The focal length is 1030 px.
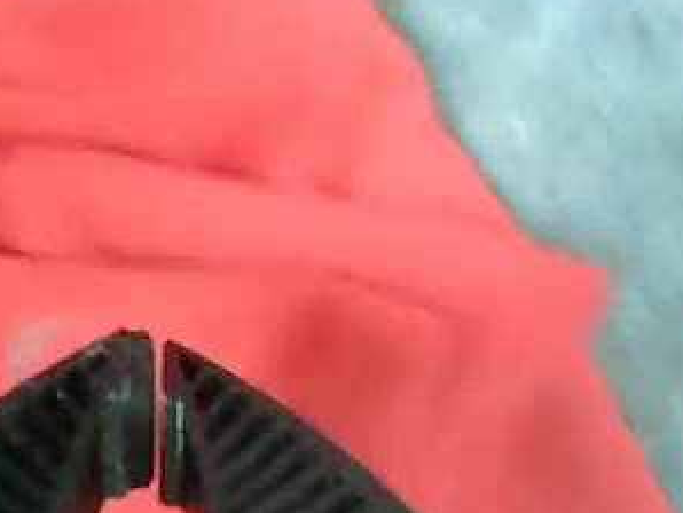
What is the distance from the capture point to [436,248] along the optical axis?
18.0 cm

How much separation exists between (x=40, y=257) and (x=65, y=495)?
0.074m

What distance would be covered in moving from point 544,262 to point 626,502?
5.2 centimetres

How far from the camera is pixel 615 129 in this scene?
7.65 inches

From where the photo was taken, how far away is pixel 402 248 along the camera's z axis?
178 millimetres

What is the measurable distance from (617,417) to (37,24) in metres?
0.130

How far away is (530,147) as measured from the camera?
0.630ft

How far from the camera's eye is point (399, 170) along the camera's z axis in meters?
0.180

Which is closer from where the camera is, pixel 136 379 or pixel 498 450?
pixel 136 379

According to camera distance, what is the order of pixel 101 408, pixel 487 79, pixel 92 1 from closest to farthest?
pixel 101 408 → pixel 92 1 → pixel 487 79

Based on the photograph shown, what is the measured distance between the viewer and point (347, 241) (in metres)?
0.176

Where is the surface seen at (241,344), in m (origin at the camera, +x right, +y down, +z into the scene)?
(-0.017, 0.015, 0.175)

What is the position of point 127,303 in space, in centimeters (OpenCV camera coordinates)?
(-3.6, 0.8, 17.0)

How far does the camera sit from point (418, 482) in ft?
0.617

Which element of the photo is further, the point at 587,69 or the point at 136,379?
the point at 587,69

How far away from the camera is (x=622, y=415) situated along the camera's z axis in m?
0.208

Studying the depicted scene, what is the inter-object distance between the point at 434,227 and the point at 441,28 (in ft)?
0.117

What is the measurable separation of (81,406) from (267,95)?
74mm

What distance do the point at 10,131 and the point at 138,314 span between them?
0.037 metres

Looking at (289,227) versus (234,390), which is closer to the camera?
(234,390)

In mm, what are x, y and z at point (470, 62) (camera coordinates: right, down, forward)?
(23, -35, 186)

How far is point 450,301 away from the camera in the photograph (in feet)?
0.596

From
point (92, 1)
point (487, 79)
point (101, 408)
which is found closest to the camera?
point (101, 408)
